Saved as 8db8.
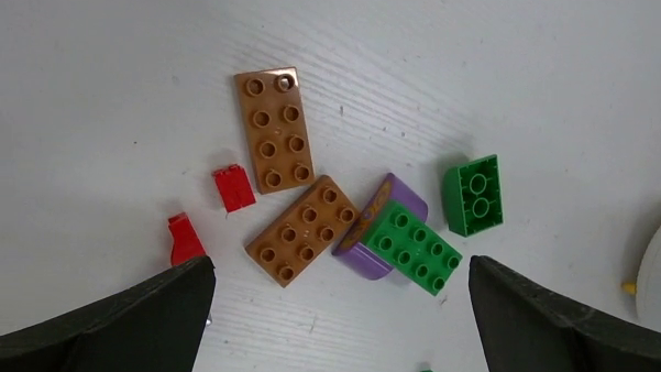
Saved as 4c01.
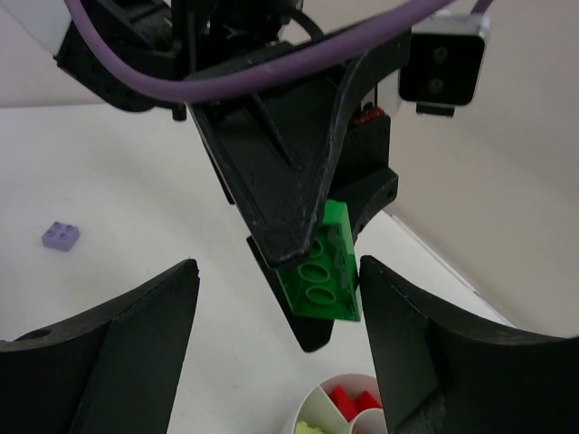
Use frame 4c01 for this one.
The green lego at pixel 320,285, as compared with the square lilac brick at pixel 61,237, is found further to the right in the image.
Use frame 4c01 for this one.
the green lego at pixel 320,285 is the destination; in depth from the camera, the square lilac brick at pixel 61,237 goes closer
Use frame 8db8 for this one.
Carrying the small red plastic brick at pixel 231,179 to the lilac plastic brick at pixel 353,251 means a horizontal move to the right in the frame.
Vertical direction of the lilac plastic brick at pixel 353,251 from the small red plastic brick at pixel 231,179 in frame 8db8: down
